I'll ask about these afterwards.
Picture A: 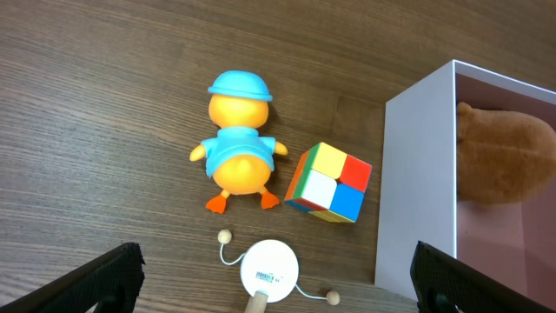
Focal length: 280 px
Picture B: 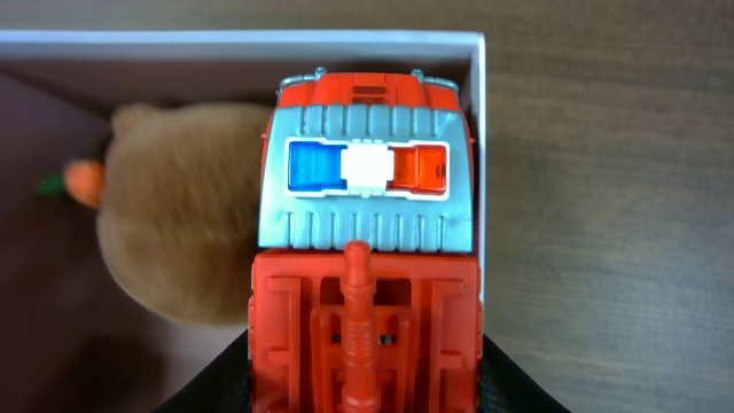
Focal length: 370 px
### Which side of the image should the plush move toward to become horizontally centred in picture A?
Left.

